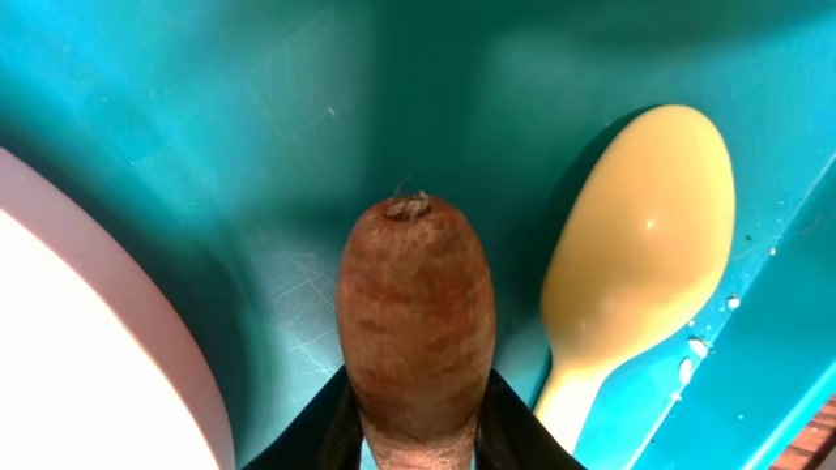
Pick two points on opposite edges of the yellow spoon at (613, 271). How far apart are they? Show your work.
Actual span ≈ 3.0 cm
Edges: (558, 244), (695, 313)
Span in the image = √((695 - 558)² + (313 - 244)²) = 153 px
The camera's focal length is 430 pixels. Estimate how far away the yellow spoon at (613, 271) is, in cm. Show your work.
Distance = focal length × actual span / span in the image = 430 × 3.0 / 153 = 8.4 cm
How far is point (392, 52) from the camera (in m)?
0.069
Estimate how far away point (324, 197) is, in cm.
8.0
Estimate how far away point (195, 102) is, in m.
0.073
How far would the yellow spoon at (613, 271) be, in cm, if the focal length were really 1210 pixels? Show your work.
Distance = focal length × actual span / span in the image = 1210 × 3.0 / 153 = 23.7 cm
